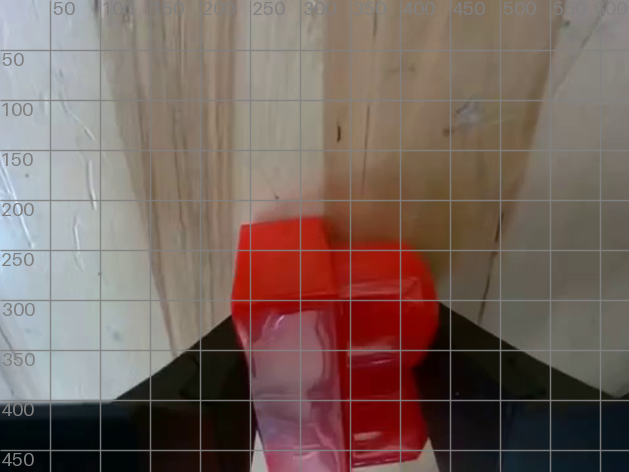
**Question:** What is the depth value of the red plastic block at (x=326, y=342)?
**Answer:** 3 inches

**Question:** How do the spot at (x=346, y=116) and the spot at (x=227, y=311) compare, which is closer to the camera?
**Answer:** the spot at (x=346, y=116)

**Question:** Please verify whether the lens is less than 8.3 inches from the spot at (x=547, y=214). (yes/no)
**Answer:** yes

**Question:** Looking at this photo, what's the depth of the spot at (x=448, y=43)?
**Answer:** 3 inches

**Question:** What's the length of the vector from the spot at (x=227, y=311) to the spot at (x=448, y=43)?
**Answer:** 3 inches

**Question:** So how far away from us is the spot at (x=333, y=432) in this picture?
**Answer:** 3 inches

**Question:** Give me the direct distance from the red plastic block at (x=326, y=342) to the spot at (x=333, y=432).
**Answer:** 1 inch

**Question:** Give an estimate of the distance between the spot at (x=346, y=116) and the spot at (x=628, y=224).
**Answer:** 3 inches

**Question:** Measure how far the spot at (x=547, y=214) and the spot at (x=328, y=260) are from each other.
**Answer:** 2 inches

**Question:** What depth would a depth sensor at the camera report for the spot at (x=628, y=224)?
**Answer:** 4 inches

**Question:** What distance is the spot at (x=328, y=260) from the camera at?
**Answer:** 3 inches

